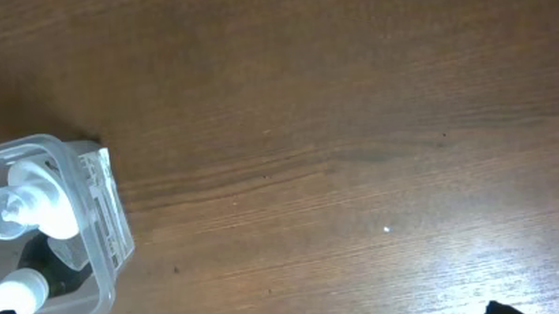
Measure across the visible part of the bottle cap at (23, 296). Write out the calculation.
True span ~ 3.0 cm
Opposite edges: (4, 277), (37, 310)
Span in pixels = sqrt((37 - 4)**2 + (310 - 277)**2) = 47 px
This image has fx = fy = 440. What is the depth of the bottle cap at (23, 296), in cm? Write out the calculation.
Distance = focal length * true span / span in pixels = 440 * 3.0 / 47 = 28.1 cm
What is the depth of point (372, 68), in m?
0.360
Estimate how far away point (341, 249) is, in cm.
38.5
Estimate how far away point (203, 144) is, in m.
0.380
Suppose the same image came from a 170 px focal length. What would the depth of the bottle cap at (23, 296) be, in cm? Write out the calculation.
Distance = focal length * true span / span in pixels = 170 * 3.0 / 47 = 10.9 cm
